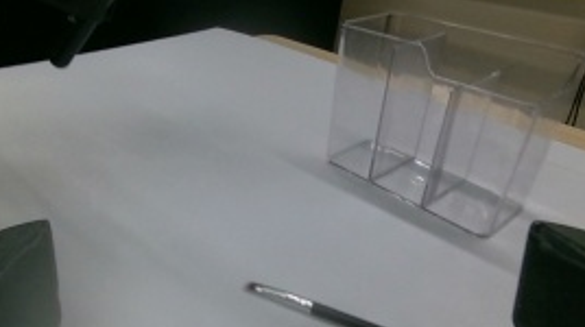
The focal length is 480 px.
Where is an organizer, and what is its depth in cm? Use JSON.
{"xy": [450, 90], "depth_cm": 25.9}
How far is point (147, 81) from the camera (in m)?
0.489
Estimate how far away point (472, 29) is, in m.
0.297
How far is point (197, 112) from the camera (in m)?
0.428
